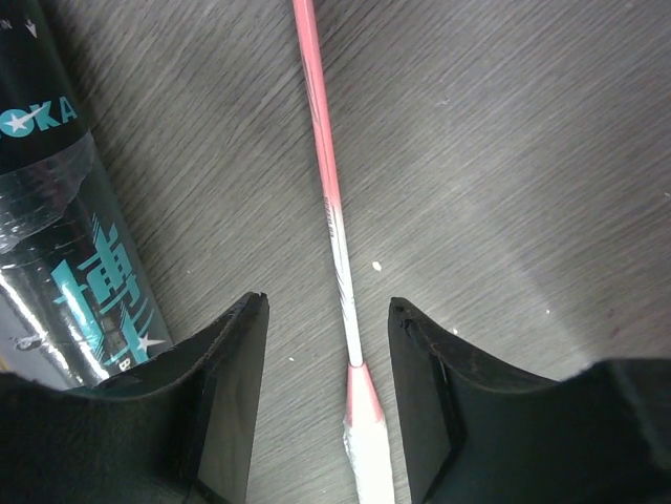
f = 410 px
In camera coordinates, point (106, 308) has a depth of 0.16 m.
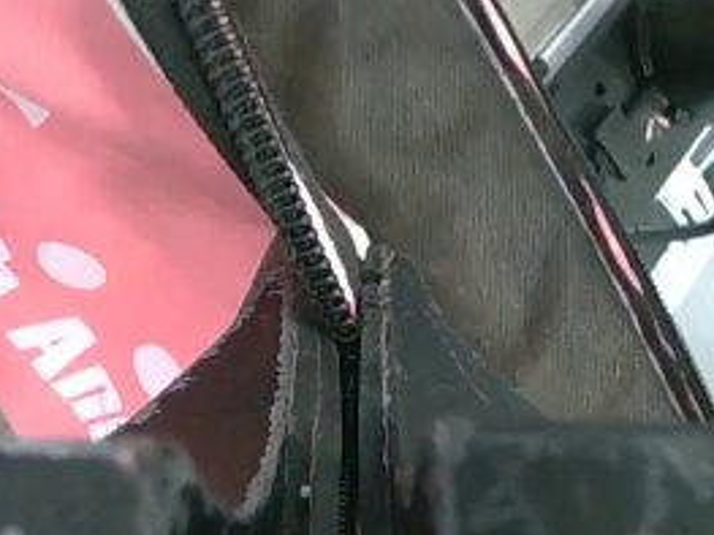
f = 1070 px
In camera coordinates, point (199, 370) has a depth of 0.10 m.
